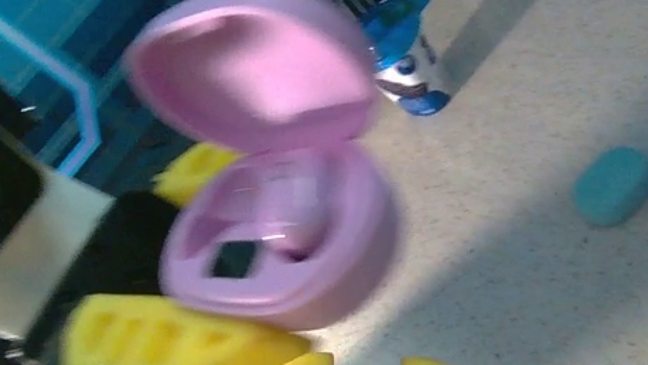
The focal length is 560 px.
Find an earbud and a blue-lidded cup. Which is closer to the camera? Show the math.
Earbud: pixel (293, 211), depth ≈ 10.1 cm
Blue-lidded cup: pixel (409, 79), depth ≈ 56.7 cm
Compare the depths: 10.1 < 56.7
Answer: earbud
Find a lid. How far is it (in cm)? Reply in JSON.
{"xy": [255, 65], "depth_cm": 11.6}
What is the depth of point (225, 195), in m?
0.13
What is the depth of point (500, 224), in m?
0.46
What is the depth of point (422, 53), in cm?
56.3
